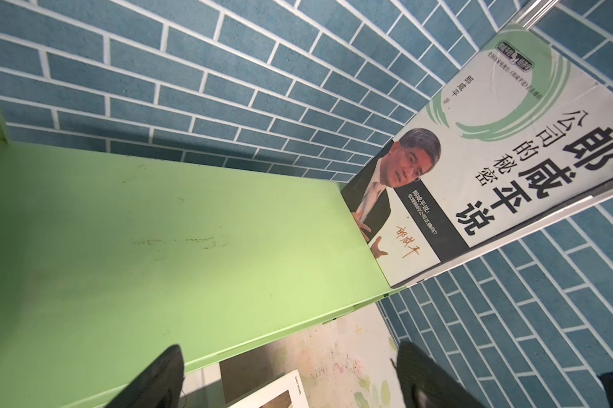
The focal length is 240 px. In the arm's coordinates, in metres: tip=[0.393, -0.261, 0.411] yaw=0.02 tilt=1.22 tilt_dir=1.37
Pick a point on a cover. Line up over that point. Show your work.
Cover: pixel (524, 133)
Going straight down, the gripper lands at: (200, 390)
Offset right in the picture ≈ 0.206 m
Offset up in the picture ≈ 0.177 m
Picture right, in the arm's axes = (cos(yaw), sin(yaw)) = (cos(0.02), sin(0.02)) = (1.000, 0.020)
Picture up, in the arm's axes = (-sin(yaw), cos(yaw)) = (-0.020, 1.000)
Move = offset right · picture right + offset up · picture up = 0.206 · (1.000, 0.020) + 0.177 · (-0.020, 1.000) = (0.202, 0.181) m
New position = tip + move = (0.393, -0.261) + (0.202, 0.181) = (0.595, -0.080) m
Distance to move = √(0.202² + 0.181²) = 0.271 m
Lined up to begin with (within 0.02 m)? 0.271 ≥ 0.02, so no
